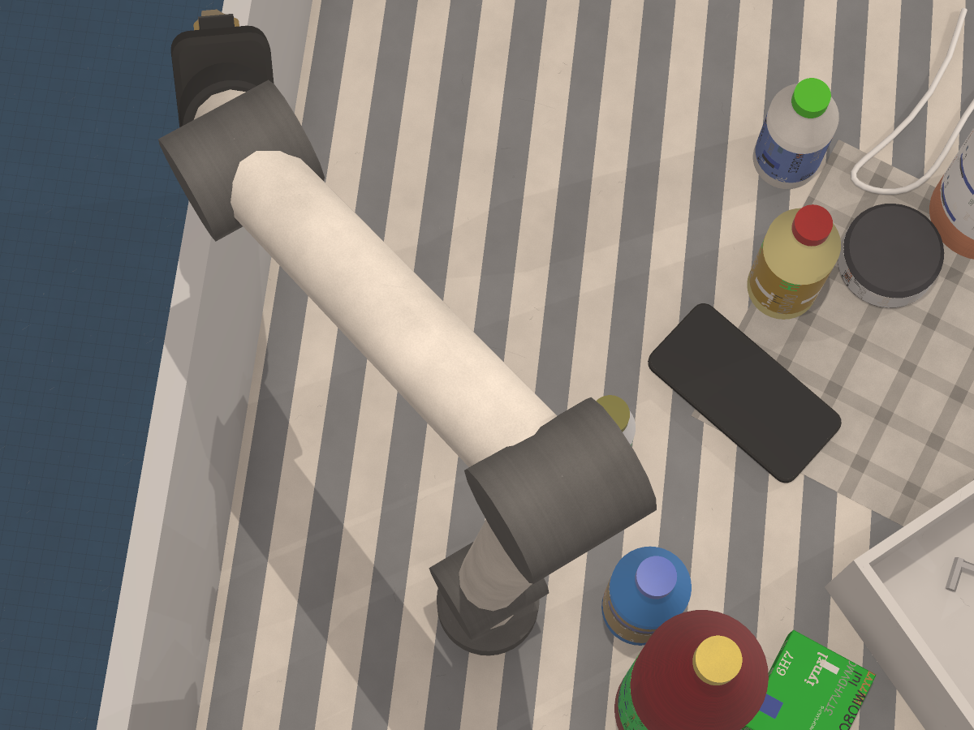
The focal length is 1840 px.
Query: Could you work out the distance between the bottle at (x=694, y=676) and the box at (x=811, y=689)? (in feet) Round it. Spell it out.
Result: one foot
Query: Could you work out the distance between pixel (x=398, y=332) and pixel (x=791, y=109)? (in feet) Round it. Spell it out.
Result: two feet
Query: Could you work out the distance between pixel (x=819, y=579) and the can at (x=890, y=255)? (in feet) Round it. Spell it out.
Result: one foot
